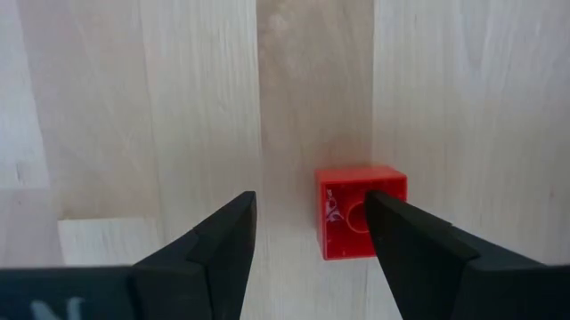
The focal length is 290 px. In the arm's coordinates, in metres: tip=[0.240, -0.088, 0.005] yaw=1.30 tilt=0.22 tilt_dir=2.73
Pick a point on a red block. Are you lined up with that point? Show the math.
Red block: pixel (362, 212)
Where the gripper would land: (305, 193)
Error right in the image: about 0.021 m
Error up in the image: about -0.004 m
Image right, in the arm's axes = (cos(yaw), sin(yaw)) = (cos(1.30), sin(1.30)) = (0.267, 0.964)
Image up, in the arm's axes = (-sin(yaw), cos(yaw)) = (-0.964, 0.267)
Move = error right * image right + error up * image up = 0.021 * (0.267, 0.964) + (-0.004) * (-0.964, 0.267) = (0.009, 0.019) m
Goal = tip + move = (0.240, -0.088) + (0.009, 0.019) = (0.249, -0.069) m
Length of the move = sqrt(0.009^2 + 0.019^2) = 0.021 m
Lined up (within 0.02 m)? 0.021 >= 0.02, so no
